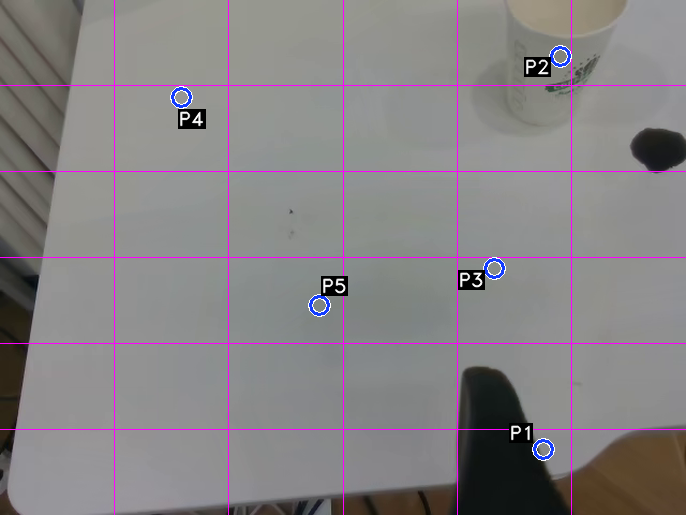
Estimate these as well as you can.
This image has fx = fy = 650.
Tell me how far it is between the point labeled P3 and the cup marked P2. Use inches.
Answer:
6.4 inches
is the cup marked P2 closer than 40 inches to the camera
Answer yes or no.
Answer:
yes
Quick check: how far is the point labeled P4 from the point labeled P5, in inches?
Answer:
10.1 inches
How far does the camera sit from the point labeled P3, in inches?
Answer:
20.3 inches
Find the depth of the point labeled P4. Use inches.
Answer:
24.5 inches
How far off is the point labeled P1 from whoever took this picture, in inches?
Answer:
17.7 inches
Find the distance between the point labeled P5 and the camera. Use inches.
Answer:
20.2 inches
